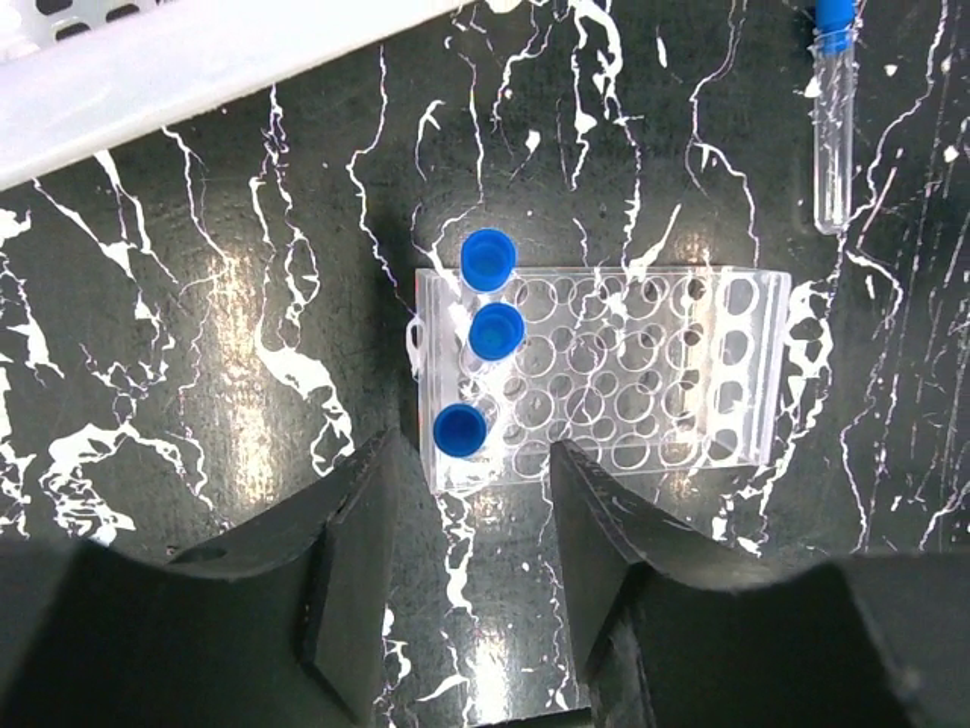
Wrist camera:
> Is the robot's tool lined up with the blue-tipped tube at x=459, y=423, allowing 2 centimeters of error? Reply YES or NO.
YES.
